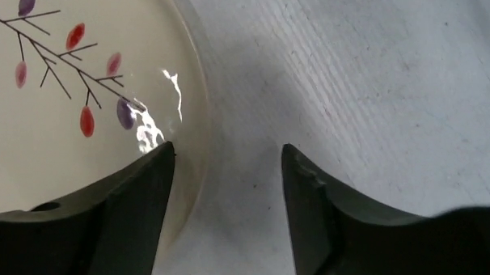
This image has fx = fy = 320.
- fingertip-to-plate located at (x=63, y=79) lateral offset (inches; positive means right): -3.3
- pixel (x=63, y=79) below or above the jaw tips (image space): above
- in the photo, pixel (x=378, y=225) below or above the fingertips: below
